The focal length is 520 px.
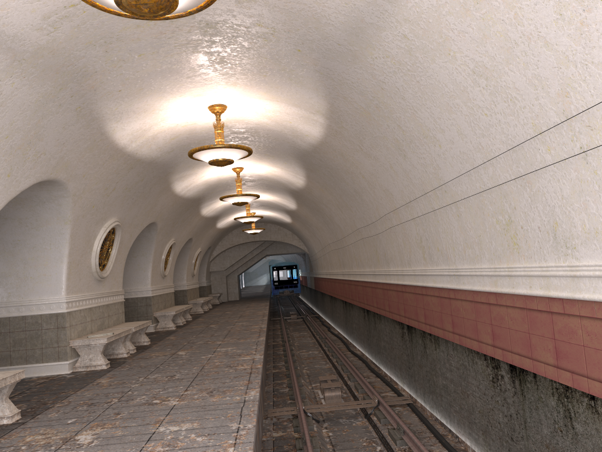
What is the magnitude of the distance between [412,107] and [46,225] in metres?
6.02

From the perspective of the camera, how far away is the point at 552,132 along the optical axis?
3.65m

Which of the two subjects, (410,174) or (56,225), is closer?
(410,174)

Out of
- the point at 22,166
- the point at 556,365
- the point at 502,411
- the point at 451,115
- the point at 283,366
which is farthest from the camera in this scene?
the point at 283,366

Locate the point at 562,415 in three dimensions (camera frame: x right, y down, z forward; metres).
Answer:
(2.16, 1.56, 4.31)

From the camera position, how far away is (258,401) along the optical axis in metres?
5.66

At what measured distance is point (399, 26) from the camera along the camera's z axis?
442cm

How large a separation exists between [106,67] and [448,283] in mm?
4800

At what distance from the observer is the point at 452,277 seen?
250 inches

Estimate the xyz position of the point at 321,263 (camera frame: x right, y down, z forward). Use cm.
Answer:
(90, 161, 2255)

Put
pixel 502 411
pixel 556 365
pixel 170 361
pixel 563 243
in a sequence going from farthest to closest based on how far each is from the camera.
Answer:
1. pixel 170 361
2. pixel 502 411
3. pixel 556 365
4. pixel 563 243

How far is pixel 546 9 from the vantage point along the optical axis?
308cm

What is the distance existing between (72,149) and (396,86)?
441 cm

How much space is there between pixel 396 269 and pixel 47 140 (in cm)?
581

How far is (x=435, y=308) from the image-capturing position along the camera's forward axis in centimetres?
720

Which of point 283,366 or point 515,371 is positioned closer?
point 515,371

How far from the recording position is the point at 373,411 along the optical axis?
8321 millimetres

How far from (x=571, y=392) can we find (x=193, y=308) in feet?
57.8

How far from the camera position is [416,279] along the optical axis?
26.1 ft

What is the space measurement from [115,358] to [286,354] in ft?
19.4

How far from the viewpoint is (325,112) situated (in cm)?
745

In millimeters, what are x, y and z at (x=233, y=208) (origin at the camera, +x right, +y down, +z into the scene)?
(-2588, -667, 20042)

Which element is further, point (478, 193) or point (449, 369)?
point (449, 369)
